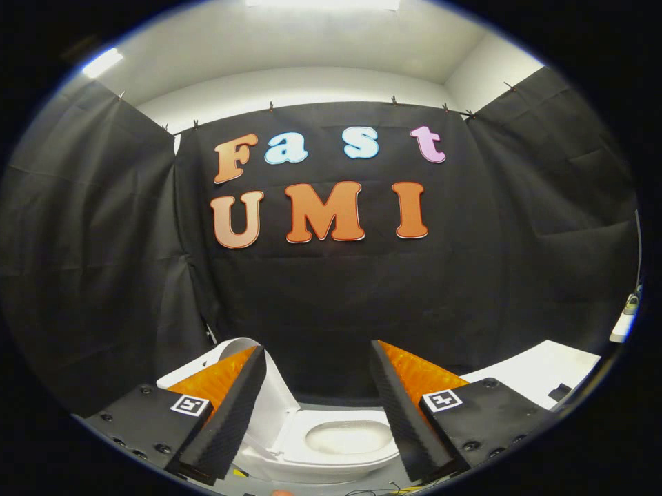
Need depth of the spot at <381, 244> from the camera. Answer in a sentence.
It's roughly 105.5cm from the lens.
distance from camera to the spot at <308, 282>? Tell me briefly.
Estimated at 107.2cm.
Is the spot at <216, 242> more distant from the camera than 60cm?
yes
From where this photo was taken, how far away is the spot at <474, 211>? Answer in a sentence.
That's 103.2cm.
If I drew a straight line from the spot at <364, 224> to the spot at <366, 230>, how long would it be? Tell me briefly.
Straight line: 3.2cm.
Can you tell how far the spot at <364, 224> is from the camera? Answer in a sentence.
Its depth is about 106.2cm.
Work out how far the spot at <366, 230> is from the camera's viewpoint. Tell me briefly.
Depth: 106.1cm.
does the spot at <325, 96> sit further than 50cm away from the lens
yes
